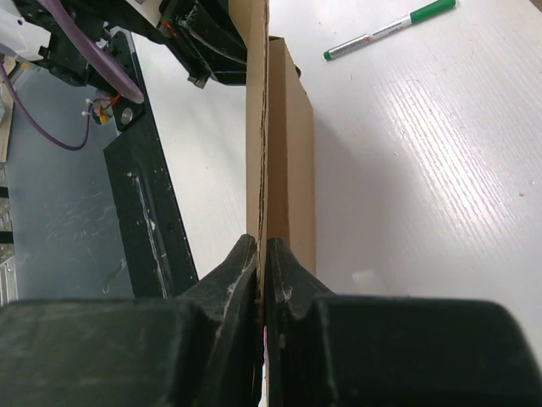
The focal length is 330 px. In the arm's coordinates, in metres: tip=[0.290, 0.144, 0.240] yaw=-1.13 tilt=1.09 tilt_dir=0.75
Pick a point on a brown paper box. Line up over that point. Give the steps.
Brown paper box: at (279, 110)
Where the gripper would land: (377, 246)
Offset right in the image ~ -0.039 m
Offset up in the image ~ 0.102 m
Image right, in the arm's axes = (cos(yaw), sin(yaw)) = (cos(-1.13), sin(-1.13)) = (0.427, -0.904)
Image up, in the arm's axes = (-sin(yaw), cos(yaw)) = (0.904, 0.427)
Move = offset right * image right + offset up * image up = -0.039 * (0.427, -0.904) + 0.102 * (0.904, 0.427) = (0.076, 0.079) m
Goal = tip + move = (0.290, 0.144) + (0.076, 0.079) = (0.366, 0.223) m
Distance to move = sqrt(0.076**2 + 0.079**2) = 0.110 m
Lined up before the move (within 0.02 m)? 0.110 >= 0.02, so no
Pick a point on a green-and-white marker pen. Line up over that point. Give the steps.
Green-and-white marker pen: at (392, 27)
Where the gripper would land: (377, 246)
Offset right in the image ~ 0.026 m
Offset up in the image ~ 0.236 m
Image right, in the arm's axes = (cos(yaw), sin(yaw)) = (cos(-1.13), sin(-1.13)) = (0.427, -0.904)
Image up, in the arm's axes = (-sin(yaw), cos(yaw)) = (0.904, 0.427)
Move = offset right * image right + offset up * image up = 0.026 * (0.427, -0.904) + 0.236 * (0.904, 0.427) = (0.224, 0.077) m
Goal = tip + move = (0.290, 0.144) + (0.224, 0.077) = (0.514, 0.221) m
Distance to move = sqrt(0.224**2 + 0.077**2) = 0.237 m
Lined up before the move (within 0.02 m)? 0.237 >= 0.02, so no
